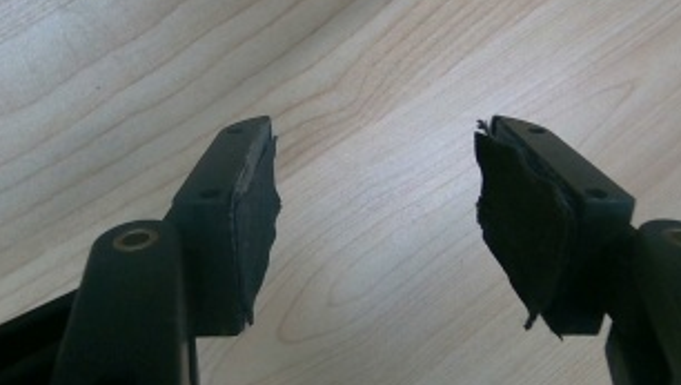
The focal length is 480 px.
Pixel x=168, y=92 is how far from the camera? Roughly is fine.
Approximately 16 centimetres.
How far back from the lens is pixel x=608, y=3? Roughly is fine.
Approximately 19 centimetres.
How far back from the lens is pixel x=588, y=63? Roughly is fine.
Approximately 19 centimetres.
Quick one: depth of pixel x=521, y=32? Roughly is fine.
Approximately 18 centimetres.
Taking 38 centimetres as the threshold, is pixel x=537, y=10 beyond it from the camera? Yes or no?
No.
